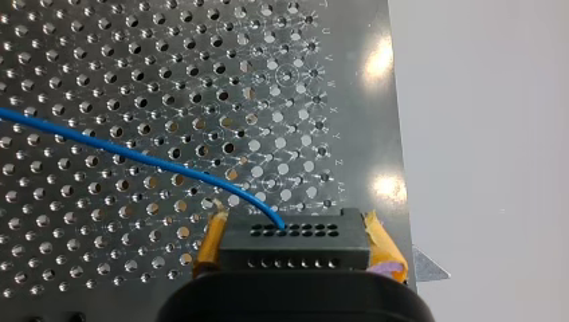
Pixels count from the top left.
is the shiny perforated metal table near (101, 69) more distant from the lens than the connector near (295, 244)
yep
At what distance from the camera does the point at (391, 122) appear? Report lengths in cm. Leave out the unit.
31.0
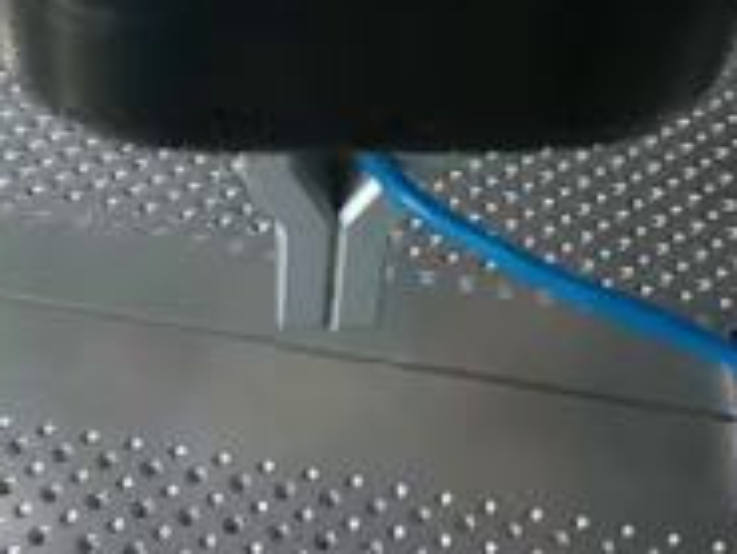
is the point at (368, 456) more distant from the lens than the point at (615, 280)
nope
At what distance from the camera does the point at (248, 356) appear? Report lengths in cm. Leave out the unit.
57.6
